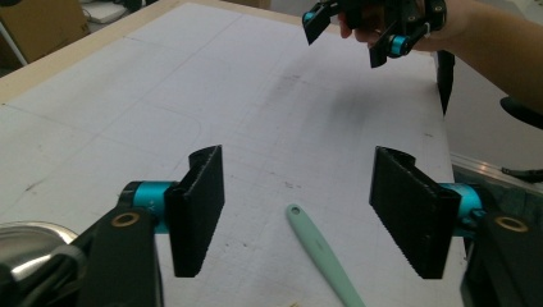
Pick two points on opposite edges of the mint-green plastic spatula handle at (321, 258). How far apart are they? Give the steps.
Physical size ≈ 1.7 cm
Edges: (315, 263), (332, 252)
Size in pixels = √((332 - 315)² + (263 - 252)²) = 20 px
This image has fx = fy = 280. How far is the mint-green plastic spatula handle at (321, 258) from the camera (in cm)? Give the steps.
Depth = focal length × physical size / size in pixels = 280 × 1.7 / 20 = 23.8 cm
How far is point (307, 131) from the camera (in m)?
0.332
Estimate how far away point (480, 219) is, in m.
0.067
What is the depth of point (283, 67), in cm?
43.0
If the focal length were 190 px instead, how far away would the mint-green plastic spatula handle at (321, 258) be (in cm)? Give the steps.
Depth = focal length × physical size / size in pixels = 190 × 1.7 / 20 = 16.1 cm
